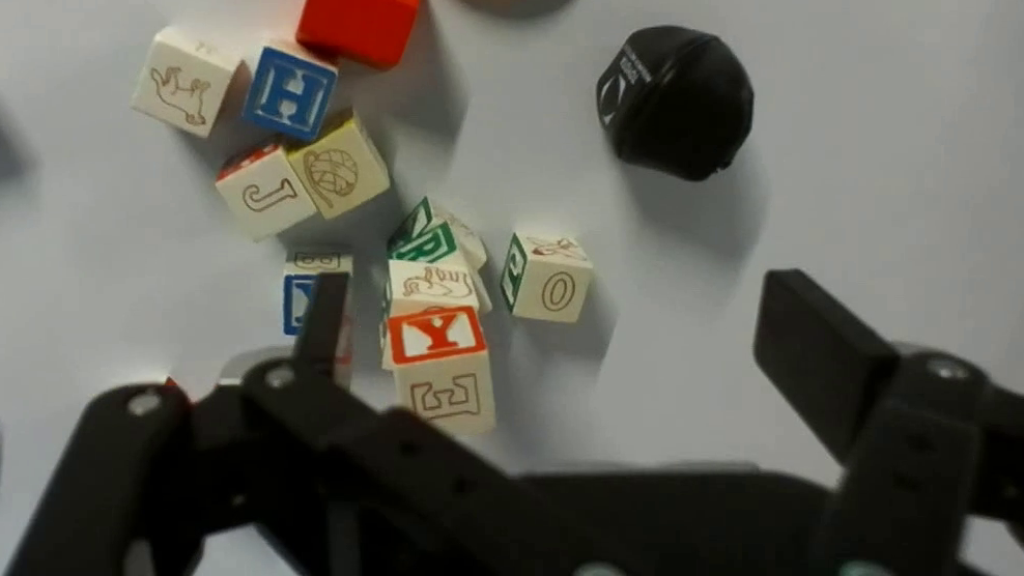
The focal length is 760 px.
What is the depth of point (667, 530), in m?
0.086
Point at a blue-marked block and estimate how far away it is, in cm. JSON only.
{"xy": [292, 85], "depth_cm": 28.4}
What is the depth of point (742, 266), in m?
0.359
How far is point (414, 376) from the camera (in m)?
0.231
